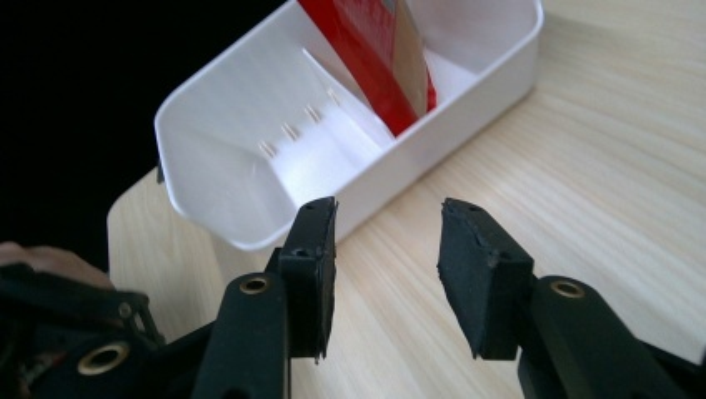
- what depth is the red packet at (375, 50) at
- About 18.9 centimetres from the camera.
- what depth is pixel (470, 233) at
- About 8.1 centimetres from the camera.
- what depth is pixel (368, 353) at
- About 19.7 centimetres from the camera.
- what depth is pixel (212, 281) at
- About 28.0 centimetres from the camera.
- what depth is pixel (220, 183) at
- About 26.9 centimetres from the camera.
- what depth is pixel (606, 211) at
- About 18.2 centimetres from the camera.
